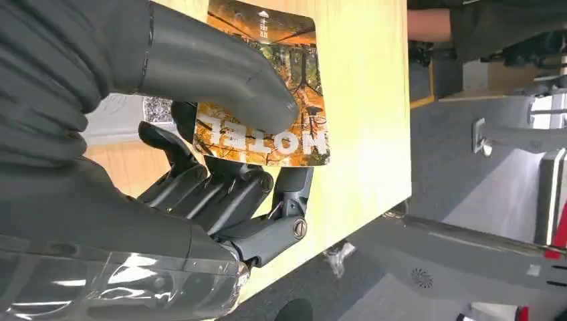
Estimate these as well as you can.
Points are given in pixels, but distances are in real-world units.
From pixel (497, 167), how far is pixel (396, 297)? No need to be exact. 9 ft
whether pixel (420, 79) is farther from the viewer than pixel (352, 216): Yep
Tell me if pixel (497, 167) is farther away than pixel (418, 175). Yep
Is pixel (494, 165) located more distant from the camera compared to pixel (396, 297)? Yep
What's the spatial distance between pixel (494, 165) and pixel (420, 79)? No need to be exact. 8 ft
